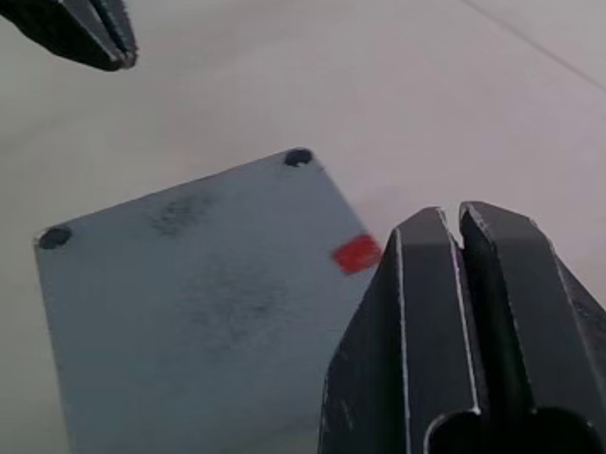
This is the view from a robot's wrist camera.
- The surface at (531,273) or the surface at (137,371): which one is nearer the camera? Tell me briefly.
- That would be the surface at (531,273).
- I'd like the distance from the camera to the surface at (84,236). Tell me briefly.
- Estimated at 16.5 centimetres.
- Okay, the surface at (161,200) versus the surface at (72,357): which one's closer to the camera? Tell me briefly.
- The surface at (72,357) is in front.
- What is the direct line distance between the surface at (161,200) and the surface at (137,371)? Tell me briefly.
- It comes to 4.9 centimetres.
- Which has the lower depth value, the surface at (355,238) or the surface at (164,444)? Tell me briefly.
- The surface at (164,444) is closer.
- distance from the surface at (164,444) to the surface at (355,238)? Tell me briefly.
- Just about 6.1 centimetres.
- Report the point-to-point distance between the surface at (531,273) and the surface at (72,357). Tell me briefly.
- Around 10.2 centimetres.
